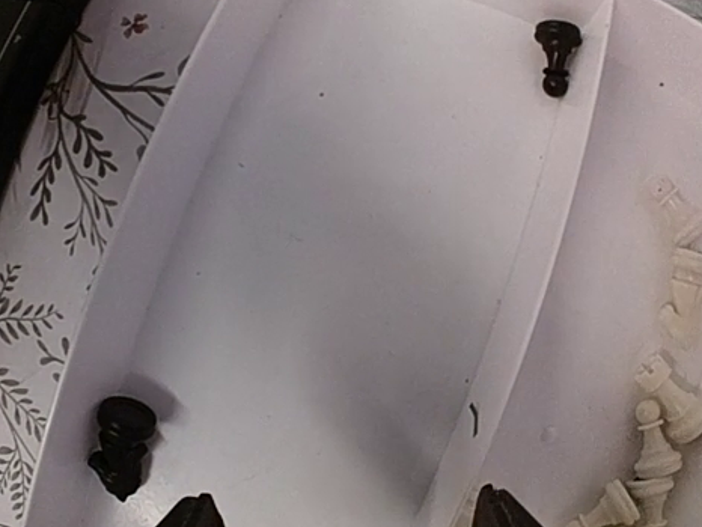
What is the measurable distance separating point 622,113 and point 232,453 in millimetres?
166

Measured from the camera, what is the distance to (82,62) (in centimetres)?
15.8

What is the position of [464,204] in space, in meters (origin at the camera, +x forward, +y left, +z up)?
(0.149, -0.034, 0.018)

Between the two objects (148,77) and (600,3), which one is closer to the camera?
(600,3)

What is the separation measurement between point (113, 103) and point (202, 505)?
0.132 meters

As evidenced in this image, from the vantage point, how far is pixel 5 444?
0.469ft

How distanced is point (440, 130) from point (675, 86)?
0.306 feet

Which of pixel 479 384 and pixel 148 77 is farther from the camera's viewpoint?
pixel 148 77

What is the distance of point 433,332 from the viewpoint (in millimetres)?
145

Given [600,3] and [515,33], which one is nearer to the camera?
[600,3]

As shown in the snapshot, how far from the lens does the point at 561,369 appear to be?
143 mm

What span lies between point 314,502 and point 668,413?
0.112 meters

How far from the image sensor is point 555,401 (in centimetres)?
14.2

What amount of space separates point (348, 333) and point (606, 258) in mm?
83

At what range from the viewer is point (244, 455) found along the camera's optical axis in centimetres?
14.2

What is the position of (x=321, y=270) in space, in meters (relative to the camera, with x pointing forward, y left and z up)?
(0.148, 0.008, -0.002)

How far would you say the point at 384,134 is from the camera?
15.2 centimetres

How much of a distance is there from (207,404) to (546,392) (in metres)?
0.100

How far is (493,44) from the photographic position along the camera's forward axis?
15.6 centimetres

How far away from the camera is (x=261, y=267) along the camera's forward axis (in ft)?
0.485

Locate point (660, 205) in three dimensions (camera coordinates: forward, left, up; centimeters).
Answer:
(14.9, -10.3, 1.9)
